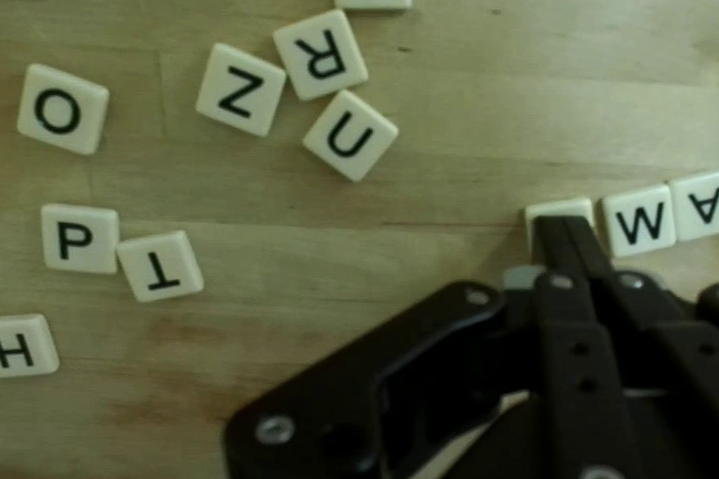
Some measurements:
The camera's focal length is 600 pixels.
Someone behind the camera has a finger on the pale block near [15, 342]. Should I tell them to slide it left or right to reach the tile near [242, 85]? -> right
If this photo were mirrored left-to-right, would the tile near [242, 85] appear on the right or left of the pale block near [15, 342]? -> left
